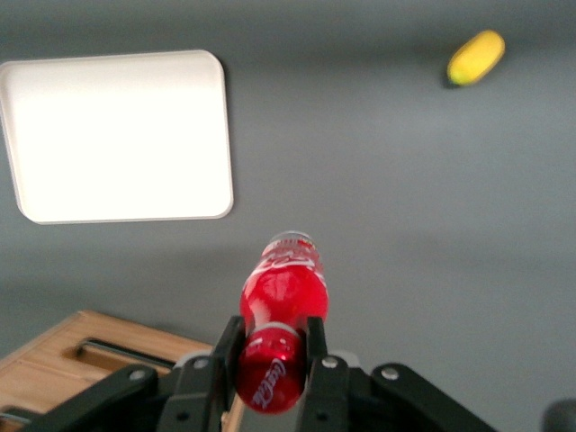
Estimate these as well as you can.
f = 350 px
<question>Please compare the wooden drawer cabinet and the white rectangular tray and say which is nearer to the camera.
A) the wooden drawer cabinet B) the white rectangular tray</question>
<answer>A</answer>
